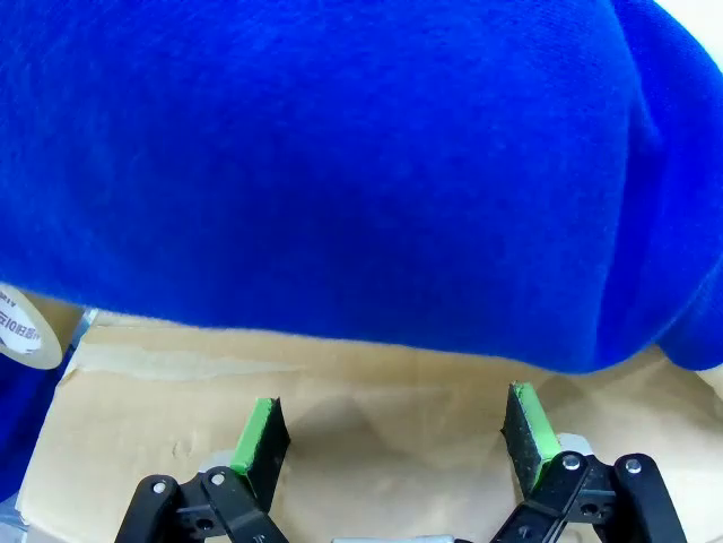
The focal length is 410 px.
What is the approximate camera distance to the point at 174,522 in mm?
91

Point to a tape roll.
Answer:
(23, 333)

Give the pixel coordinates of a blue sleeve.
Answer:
[340, 170]
